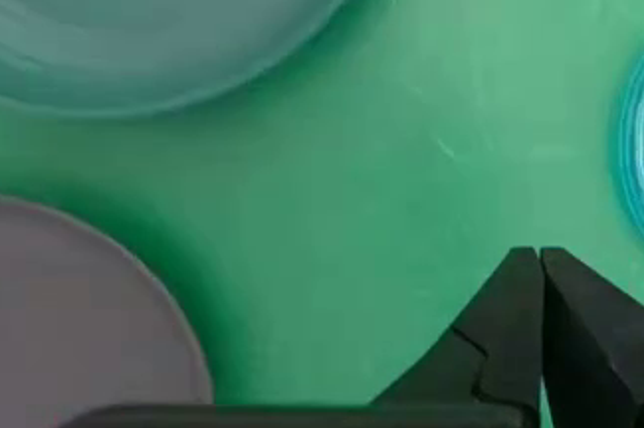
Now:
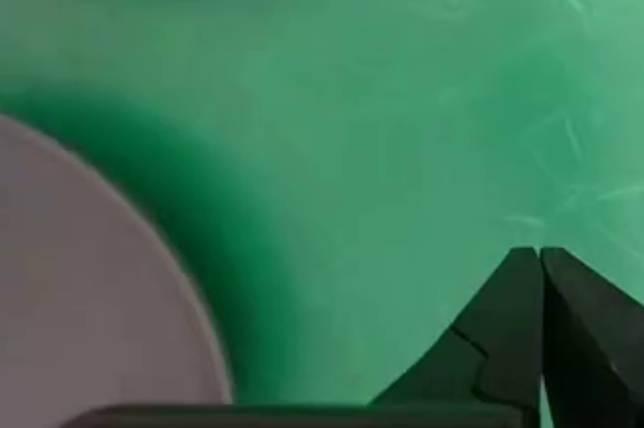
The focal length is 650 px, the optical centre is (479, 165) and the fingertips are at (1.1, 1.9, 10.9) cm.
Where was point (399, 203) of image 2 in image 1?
[337, 280]
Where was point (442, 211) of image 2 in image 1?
[366, 286]
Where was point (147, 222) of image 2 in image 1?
[156, 288]
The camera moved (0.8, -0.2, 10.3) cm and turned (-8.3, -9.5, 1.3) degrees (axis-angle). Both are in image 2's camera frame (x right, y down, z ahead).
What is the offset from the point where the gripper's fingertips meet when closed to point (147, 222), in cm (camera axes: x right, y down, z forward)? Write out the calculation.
Match in image 1: (156, 288)
Lens distortion: small
Without the rotation = (156, 288) rotated by (8.3, 9.5, -1.3) degrees = (287, 193)
Disparity in x = 287 − 147 = 140 px
Pixels from centre = 287 − 479 = -192 px
Depth = (focal length × move right − pixels from centre × move ahead) / disparity = (650 × 0.8 − (-192) × 10.3) / 140 = (520 − (-1977.6)) / 140 = 2497.6 / 140 = 17.8 cm
Right of the camera = (x − centre x) × depth / focal length = (147 − 479) × 17.8 / 650 = -9.1 cm
Down from the camera = (y − centre y) × depth / focal length = (222 − 165) × 17.8 / 650 = 1.6 cm
Offset = (right, down, depth) − fingertips = (-9.1, 1.6, 17.8) − (1.1, 1.9, 10.9) = (-10.2, -0.3, 6.9) cm
Between the fingers? no
